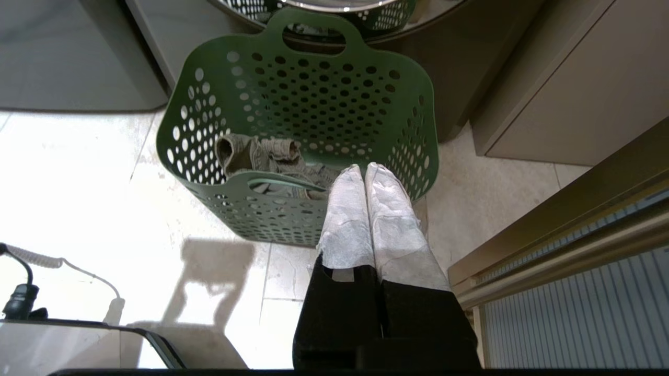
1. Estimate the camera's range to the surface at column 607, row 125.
roughly 0.688m
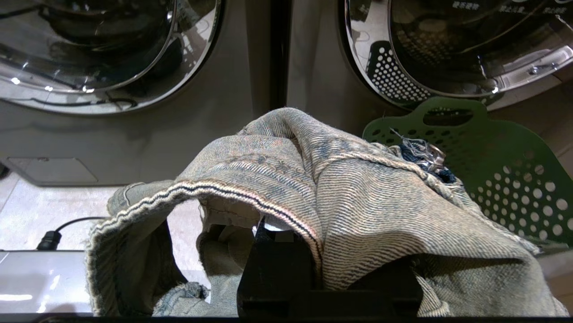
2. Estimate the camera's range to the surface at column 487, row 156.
roughly 0.667m
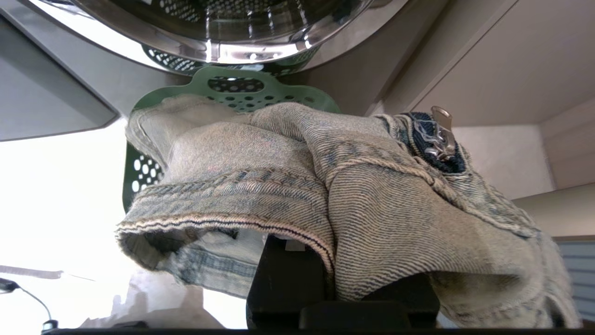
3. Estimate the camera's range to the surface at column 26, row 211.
roughly 0.773m
